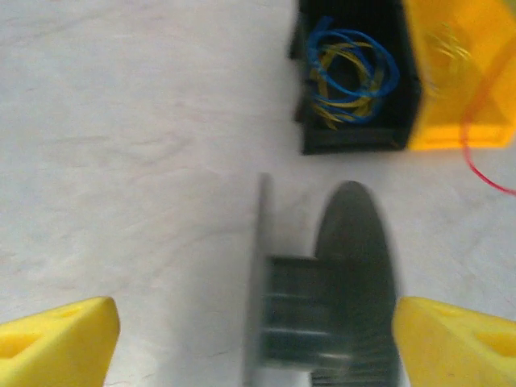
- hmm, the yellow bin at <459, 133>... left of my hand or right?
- Right
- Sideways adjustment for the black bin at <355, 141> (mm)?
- Right: 111 mm
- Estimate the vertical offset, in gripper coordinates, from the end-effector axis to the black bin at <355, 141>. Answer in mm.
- Down: 27 mm
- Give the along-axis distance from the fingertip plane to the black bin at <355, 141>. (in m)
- 0.267 m
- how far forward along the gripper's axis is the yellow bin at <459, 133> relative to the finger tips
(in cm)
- 27.2 cm
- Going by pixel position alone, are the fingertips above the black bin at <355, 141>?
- No
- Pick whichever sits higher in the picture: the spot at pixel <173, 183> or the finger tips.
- The spot at pixel <173, 183>
